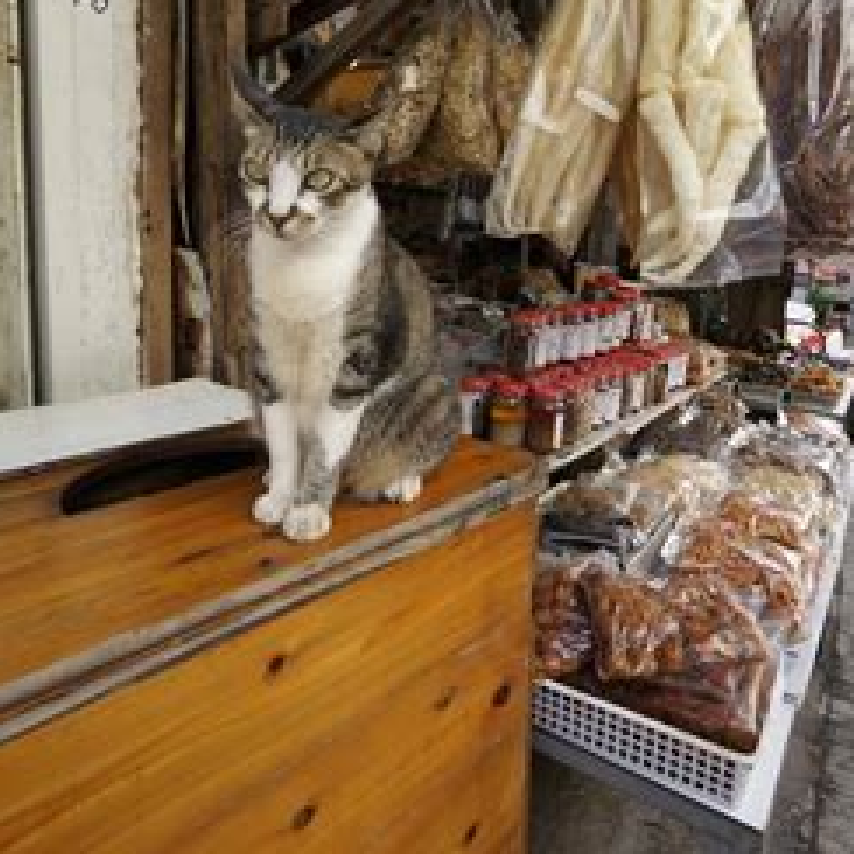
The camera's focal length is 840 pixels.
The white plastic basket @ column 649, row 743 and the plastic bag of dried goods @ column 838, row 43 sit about 1.09 m from each other.
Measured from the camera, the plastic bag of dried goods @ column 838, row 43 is 1.28 m away.
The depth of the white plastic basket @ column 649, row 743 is 1.27 m.
